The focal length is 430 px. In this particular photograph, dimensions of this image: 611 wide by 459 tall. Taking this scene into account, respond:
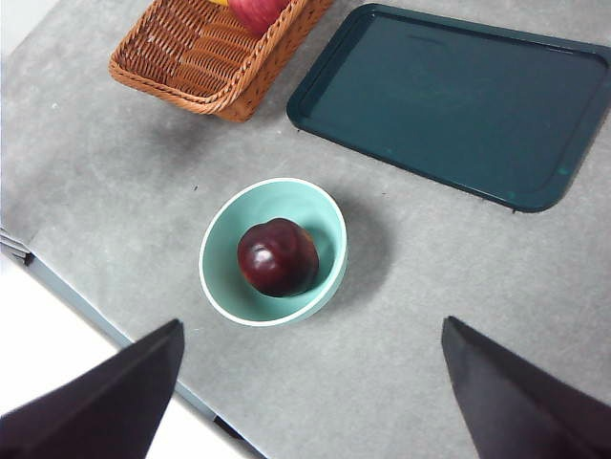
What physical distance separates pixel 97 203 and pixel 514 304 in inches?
16.90

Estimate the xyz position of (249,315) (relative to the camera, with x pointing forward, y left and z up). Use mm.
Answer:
(335, 49, -68)

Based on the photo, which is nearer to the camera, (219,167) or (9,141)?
(219,167)

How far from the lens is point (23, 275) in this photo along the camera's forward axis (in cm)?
47.2

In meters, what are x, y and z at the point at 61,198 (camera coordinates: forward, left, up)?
(0.505, 0.293, 0.035)

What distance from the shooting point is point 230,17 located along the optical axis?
20.44 inches

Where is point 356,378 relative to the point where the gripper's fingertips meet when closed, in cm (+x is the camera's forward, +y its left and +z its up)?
(19.6, -3.1, -8.1)

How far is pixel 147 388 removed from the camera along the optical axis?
100 millimetres

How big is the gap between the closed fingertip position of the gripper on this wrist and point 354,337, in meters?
0.218

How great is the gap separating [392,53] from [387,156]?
0.123m

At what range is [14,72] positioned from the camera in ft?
2.169

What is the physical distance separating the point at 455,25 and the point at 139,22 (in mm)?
341

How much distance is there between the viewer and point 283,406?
1.076 ft

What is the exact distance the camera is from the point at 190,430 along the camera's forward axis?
0.342 meters

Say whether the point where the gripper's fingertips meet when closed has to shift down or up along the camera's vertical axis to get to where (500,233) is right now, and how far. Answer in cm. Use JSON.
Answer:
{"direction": "up", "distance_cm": 2.5}

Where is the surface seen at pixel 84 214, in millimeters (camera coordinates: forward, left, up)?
(482, 255, 15)

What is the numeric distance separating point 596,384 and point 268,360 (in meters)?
0.227

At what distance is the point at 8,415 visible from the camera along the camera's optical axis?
75 millimetres

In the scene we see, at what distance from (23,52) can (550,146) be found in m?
0.757

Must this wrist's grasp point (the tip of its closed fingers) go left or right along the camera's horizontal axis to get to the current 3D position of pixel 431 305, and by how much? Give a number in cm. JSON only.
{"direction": "right", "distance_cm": 8.8}

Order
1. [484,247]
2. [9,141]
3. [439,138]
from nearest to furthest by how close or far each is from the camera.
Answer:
[484,247]
[439,138]
[9,141]

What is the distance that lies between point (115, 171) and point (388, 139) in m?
0.312

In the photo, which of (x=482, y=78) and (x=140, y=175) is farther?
(x=140, y=175)

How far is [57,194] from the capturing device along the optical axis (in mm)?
510

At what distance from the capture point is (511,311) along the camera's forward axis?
0.304 m

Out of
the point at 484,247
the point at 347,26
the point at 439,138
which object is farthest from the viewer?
the point at 347,26
